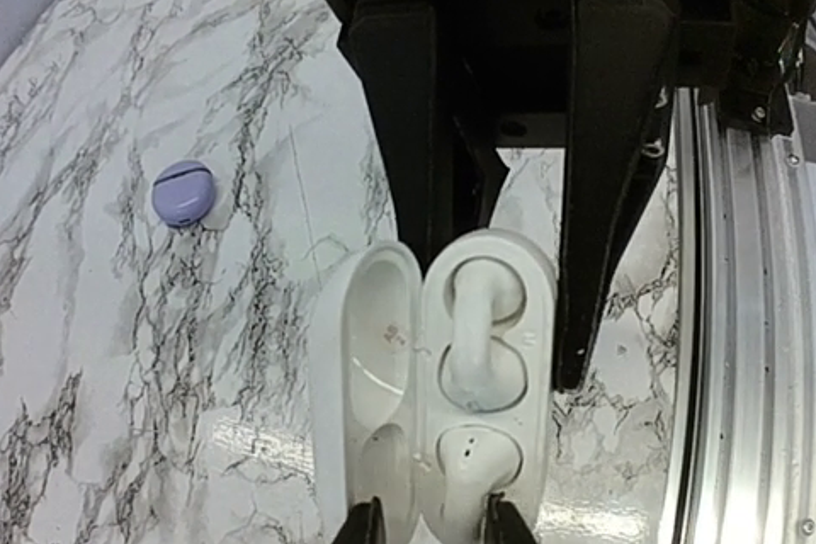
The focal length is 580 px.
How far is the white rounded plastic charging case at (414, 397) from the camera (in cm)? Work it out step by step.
True span ≈ 4.1 cm
Opposite edges: (311, 397), (549, 397)
Apparent span = 549 − 311 = 238 px
Distance = focal length × true span / apparent span = 580 × 4.1 / 238 = 10.0 cm
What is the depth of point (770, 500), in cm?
27.3
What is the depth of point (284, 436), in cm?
31.5
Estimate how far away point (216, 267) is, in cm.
37.3
